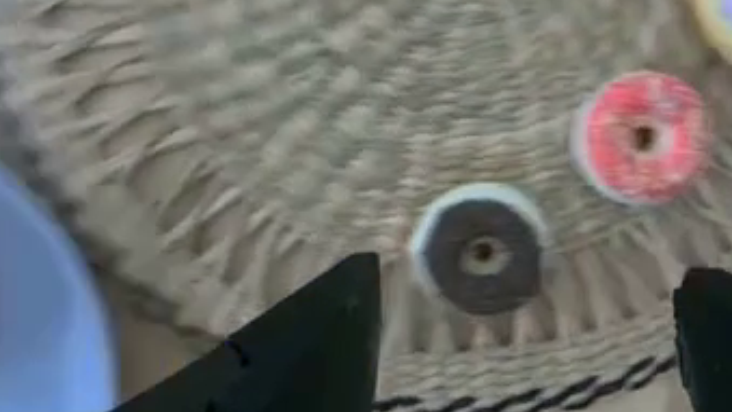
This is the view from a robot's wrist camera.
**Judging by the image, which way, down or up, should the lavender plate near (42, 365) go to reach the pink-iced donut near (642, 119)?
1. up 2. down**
1. up

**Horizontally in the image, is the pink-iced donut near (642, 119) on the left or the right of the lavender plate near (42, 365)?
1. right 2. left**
1. right

